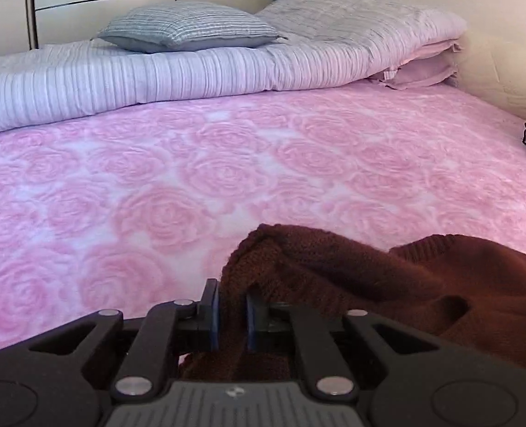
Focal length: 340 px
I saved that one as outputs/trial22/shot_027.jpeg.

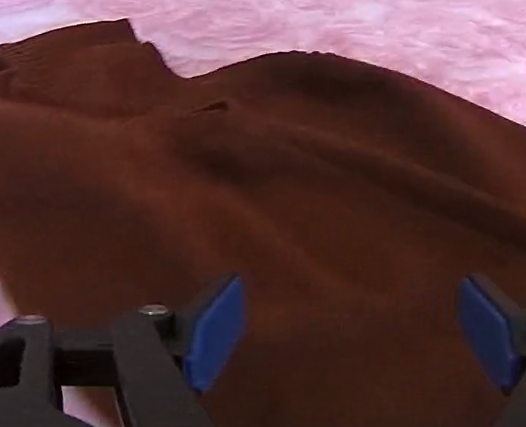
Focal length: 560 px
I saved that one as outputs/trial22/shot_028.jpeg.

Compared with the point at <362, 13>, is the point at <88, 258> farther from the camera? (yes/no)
no
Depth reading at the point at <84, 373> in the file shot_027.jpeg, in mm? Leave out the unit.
60
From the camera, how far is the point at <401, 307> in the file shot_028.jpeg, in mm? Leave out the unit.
221
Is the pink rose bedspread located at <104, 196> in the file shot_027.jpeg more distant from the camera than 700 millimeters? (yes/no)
no
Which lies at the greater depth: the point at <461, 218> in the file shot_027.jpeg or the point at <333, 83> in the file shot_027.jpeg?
point at <333, 83> in the file shot_027.jpeg
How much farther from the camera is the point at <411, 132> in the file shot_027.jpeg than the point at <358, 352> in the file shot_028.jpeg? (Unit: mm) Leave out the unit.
459
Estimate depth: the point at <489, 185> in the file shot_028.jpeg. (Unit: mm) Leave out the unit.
273
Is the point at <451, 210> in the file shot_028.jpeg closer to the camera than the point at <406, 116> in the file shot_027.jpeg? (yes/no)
yes
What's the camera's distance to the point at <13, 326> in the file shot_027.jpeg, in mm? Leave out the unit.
223
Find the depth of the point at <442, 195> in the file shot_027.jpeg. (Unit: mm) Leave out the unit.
466
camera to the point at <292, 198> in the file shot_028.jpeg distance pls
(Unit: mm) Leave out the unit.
283
